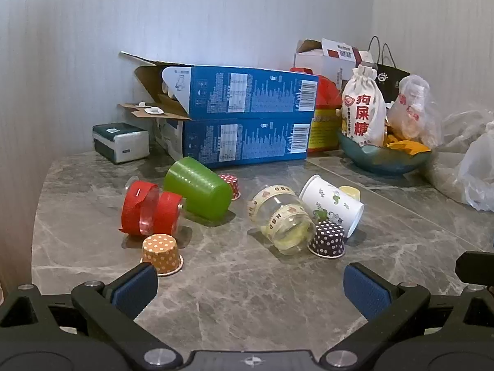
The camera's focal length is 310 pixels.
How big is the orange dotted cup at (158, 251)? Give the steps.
True size ≈ 4.7 cm
Edges: (153, 234), (167, 275)
Size in pixels = √((167 - 153)² + (275 - 234)²) = 43 px
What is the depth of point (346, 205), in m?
0.381
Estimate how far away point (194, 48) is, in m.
0.727
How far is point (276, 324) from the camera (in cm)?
25.9
